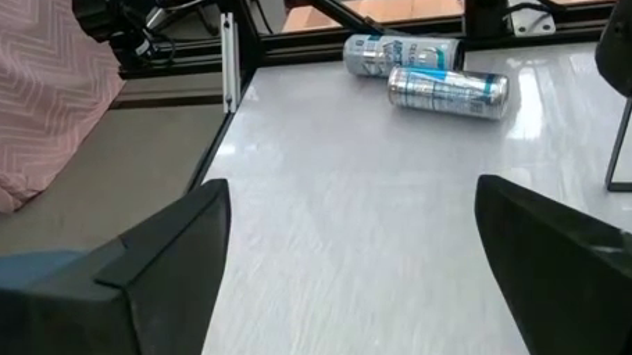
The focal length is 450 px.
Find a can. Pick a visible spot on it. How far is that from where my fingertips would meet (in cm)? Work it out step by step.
Where the fingertips would meet: pixel (348, 205), depth ≈ 10.9 cm
Can: pixel (464, 93), depth ≈ 51.4 cm
Ahead = object depth - fingertip depth = 51.4 - 10.9 = 40.5 cm
Right of the fingertips ≈ 17.2 cm
Down from the fingertips ≈ -5.9 cm
Distance = √(ahead² + right² + down²) = √(40.5² + 17.2² + (-5.9)²) = 44.4 cm
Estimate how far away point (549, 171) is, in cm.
46.4
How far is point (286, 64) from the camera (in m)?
0.737
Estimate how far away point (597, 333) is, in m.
0.068
